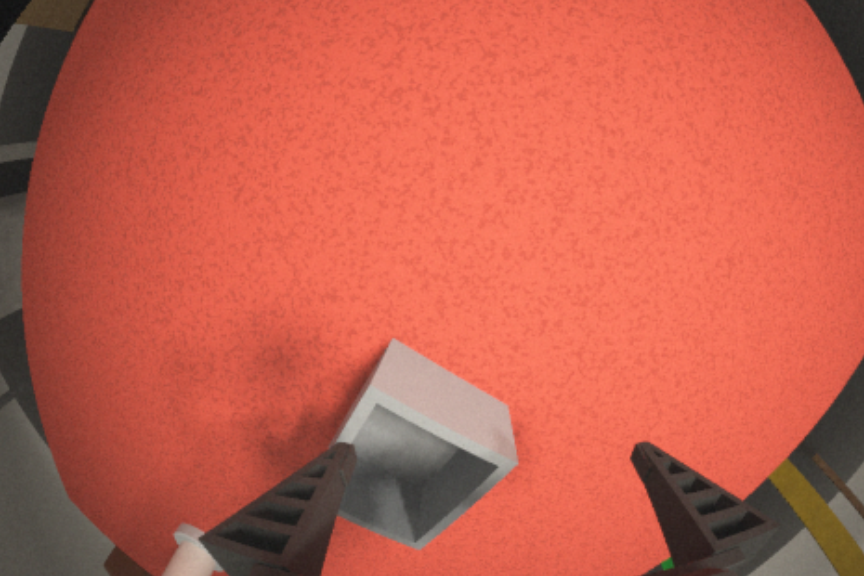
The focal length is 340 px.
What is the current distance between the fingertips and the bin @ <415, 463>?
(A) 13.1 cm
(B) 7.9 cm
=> (A)
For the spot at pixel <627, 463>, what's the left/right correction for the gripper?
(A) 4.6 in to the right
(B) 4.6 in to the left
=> (A)
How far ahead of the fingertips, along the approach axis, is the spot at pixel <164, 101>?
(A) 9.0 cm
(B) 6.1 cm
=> (A)
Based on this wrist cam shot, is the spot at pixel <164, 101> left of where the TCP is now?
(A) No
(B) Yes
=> (B)
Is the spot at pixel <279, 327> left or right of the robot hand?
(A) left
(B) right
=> (A)
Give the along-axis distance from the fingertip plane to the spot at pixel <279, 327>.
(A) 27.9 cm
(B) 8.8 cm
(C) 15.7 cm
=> (B)
